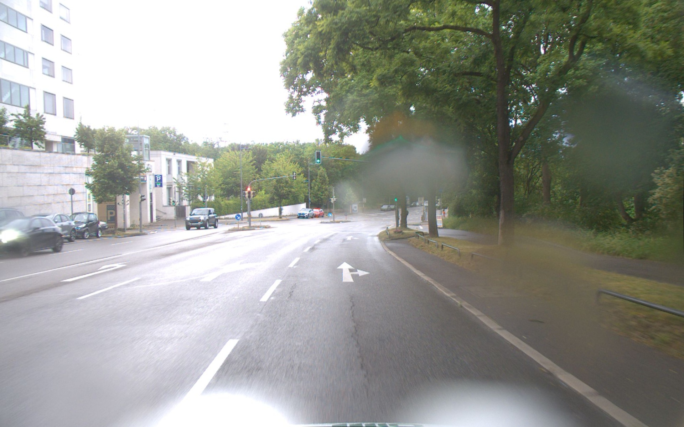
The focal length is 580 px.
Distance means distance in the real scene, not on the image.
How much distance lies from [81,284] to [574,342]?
400 inches

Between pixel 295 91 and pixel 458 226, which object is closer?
pixel 295 91

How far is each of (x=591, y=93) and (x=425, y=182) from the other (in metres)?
8.71

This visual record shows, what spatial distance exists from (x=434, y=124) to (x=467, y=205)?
1484 centimetres

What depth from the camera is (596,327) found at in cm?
746

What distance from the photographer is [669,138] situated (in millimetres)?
20702

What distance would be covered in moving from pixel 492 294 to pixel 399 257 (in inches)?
359

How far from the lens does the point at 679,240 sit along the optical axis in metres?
18.5

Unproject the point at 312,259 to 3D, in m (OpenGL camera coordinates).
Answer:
(-1.16, -1.55, -18.81)

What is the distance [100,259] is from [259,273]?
8.54 meters

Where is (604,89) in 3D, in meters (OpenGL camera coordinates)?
(10.09, 4.53, -22.63)

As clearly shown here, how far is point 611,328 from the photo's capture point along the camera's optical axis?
7.38m

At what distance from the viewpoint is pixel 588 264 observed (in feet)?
49.3

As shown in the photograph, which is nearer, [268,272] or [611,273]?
[611,273]

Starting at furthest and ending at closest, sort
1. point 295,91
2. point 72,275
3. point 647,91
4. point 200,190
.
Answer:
point 200,190 > point 295,91 > point 647,91 > point 72,275

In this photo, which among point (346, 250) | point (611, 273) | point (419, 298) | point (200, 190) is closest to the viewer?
point (419, 298)

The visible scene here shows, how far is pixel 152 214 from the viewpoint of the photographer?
228 ft

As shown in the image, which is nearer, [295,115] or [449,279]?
[449,279]

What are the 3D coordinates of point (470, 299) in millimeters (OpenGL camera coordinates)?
(2121, -1481, -9964)

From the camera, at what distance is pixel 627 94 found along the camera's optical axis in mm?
24543

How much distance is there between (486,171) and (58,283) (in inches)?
1124

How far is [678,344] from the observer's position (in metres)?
6.13

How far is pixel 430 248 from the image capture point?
883 inches
